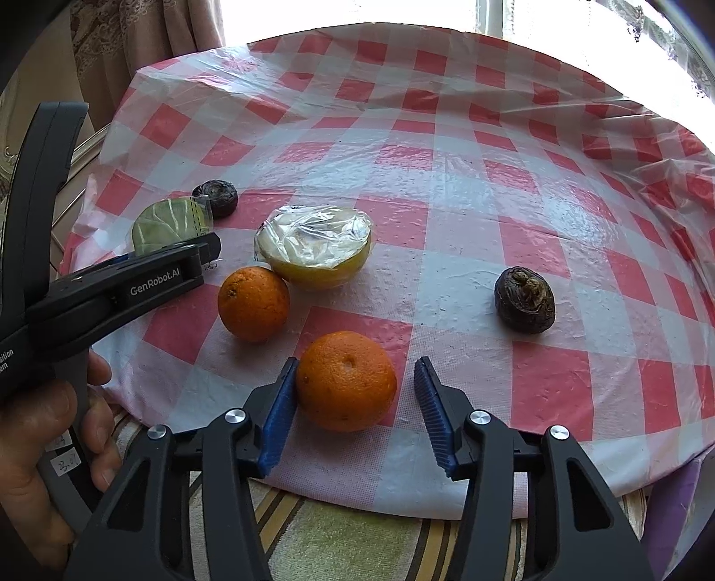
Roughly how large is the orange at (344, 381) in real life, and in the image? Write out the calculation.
Real size ≈ 3.8 cm
Endpoints: (296, 381), (396, 381)
Size in pixels = 396 - 296 = 100 px
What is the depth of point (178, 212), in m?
0.155
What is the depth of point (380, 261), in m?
0.169
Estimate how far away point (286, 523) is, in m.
0.082
